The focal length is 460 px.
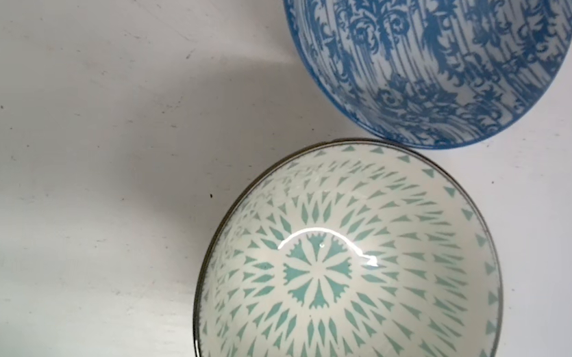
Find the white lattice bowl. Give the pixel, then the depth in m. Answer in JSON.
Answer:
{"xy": [346, 306], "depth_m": 0.226}

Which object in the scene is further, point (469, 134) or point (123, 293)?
point (123, 293)

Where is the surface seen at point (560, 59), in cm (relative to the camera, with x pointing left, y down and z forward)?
(-10.4, -4.3, 18.2)

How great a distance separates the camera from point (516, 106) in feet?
0.598

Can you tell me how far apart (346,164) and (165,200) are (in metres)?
0.084

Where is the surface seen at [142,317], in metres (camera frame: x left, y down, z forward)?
(0.067, 0.060, 0.211)

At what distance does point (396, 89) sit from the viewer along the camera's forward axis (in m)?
0.212

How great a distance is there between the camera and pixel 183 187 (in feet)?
0.690

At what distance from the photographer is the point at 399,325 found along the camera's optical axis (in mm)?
214

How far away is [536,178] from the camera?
250mm

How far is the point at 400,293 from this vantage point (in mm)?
218

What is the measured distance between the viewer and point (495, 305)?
182mm

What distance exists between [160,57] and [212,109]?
32 millimetres

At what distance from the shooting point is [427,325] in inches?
8.07

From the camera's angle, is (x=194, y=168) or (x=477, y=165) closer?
(x=194, y=168)

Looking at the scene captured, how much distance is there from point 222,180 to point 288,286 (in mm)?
57

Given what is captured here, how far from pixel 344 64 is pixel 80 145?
122 mm

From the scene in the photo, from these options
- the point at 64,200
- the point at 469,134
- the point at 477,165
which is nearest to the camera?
the point at 469,134
